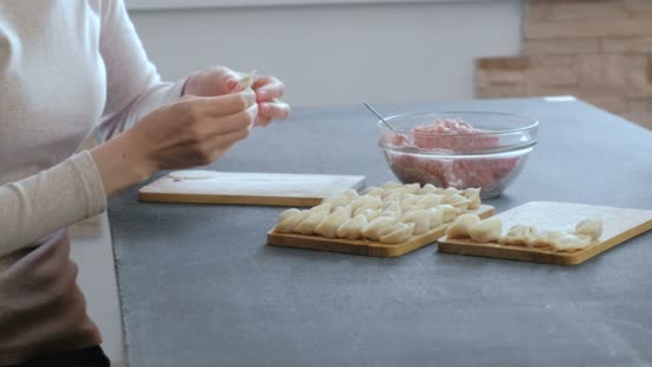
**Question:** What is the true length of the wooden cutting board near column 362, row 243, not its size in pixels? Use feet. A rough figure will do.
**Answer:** 1

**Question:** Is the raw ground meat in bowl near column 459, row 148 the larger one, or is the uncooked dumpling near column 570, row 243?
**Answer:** raw ground meat in bowl

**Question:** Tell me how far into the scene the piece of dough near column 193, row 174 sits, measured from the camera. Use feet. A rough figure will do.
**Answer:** 8

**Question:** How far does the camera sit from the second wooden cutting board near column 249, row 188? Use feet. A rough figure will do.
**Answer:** 8

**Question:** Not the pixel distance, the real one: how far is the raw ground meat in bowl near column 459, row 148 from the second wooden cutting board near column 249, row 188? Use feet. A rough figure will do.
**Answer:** 1

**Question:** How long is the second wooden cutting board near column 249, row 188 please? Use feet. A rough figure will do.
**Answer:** 1

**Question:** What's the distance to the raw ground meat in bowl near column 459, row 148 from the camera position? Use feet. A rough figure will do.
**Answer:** 7

